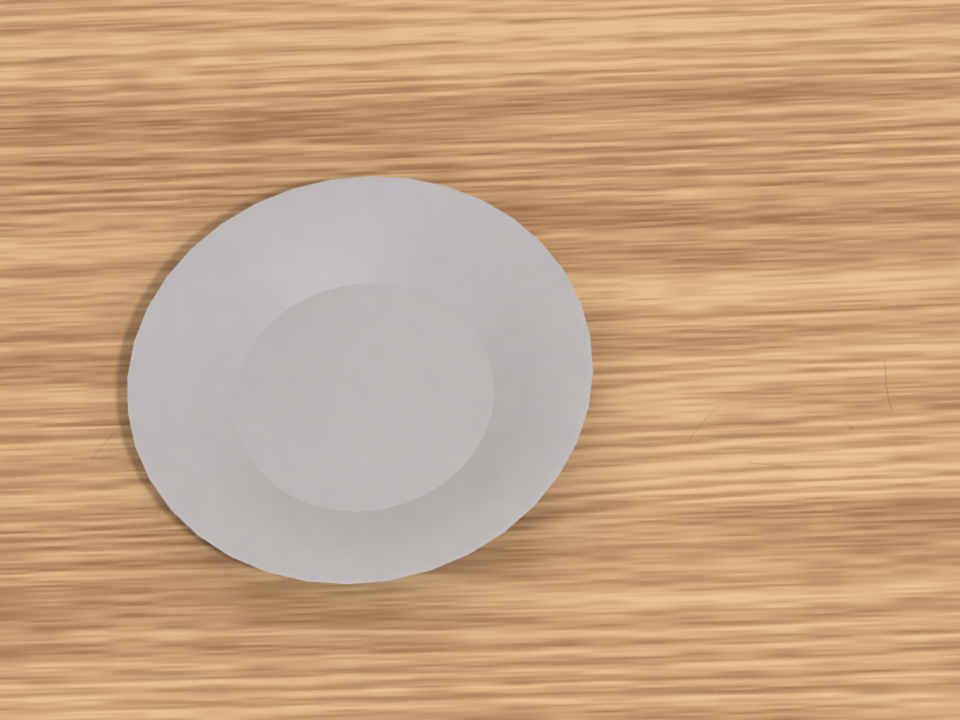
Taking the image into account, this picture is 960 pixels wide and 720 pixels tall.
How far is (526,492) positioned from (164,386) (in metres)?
0.14

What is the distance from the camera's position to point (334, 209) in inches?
55.24

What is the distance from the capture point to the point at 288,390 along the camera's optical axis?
1.38m

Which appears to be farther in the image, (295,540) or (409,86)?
(409,86)

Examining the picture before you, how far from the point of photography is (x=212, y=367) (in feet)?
4.54

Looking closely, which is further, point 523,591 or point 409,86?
point 409,86

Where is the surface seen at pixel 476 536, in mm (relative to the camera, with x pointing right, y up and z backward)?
(-1, -62, -1327)

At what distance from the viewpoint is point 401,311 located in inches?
54.84

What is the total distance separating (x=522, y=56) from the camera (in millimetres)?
1450

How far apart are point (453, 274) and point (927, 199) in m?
0.18

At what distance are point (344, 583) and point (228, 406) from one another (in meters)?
0.10

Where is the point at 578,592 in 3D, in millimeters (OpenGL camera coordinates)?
(35, -82, -1334)

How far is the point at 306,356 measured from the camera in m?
1.39

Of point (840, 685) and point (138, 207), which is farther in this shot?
point (138, 207)

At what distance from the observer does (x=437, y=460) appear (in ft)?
4.46

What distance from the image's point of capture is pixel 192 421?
4.491 feet

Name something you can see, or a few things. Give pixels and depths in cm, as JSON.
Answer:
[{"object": "plate", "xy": [359, 380], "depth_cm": 138.0}]
